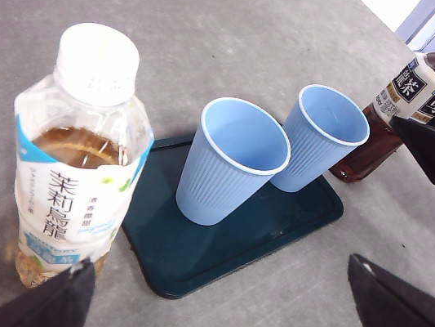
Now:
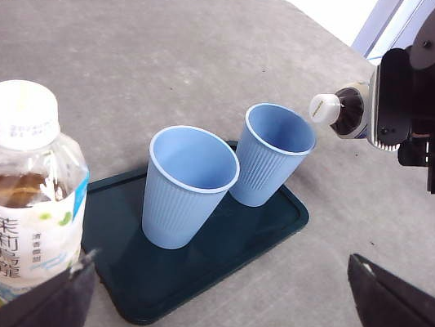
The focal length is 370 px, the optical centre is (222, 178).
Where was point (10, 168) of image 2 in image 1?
[77, 123]
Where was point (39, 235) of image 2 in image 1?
[96, 199]
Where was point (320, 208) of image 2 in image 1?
[354, 202]
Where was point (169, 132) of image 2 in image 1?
[222, 104]
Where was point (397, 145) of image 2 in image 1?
moved
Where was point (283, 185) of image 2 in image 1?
[322, 174]
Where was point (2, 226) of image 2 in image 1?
[61, 186]
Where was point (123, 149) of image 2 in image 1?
[161, 114]
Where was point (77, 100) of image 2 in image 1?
hidden
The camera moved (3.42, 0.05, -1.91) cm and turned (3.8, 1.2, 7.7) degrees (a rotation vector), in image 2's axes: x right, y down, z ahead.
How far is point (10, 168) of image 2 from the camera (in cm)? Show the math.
Match in image 1: (77, 123)
Lens distortion: small
Corrected for the turn = (77, 123) rotated by (-3.8, -1.2, -7.7) degrees = (64, 168)
Shift in x = 64 - 10 = 54 px
Pixels from centre = 64 - 222 = -158 px
Depth = (focal length * move right - pixels from centre * move ahead) / shift = (370 * 3.42 - (-158) * (-1.91)) / 54 = (1265.4 - 301.78) / 54 = 963.62 / 54 = 17.8 cm
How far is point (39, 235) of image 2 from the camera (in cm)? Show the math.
Match in image 1: (96, 199)
Lens distortion: small
Corrected for the turn = (96, 199) rotated by (-3.8, -1.2, -7.7) degrees = (92, 241)
Shift in x = 92 - 39 = 53 px
Pixels from centre = 92 - 222 = -130 px
Depth = (focal length * move right - pixels from centre * move ahead) / shift = (370 * 3.42 - (-130) * (-1.91)) / 53 = (1265.4 - 248.3) / 53 = 1017.1 / 53 = 19.2 cm
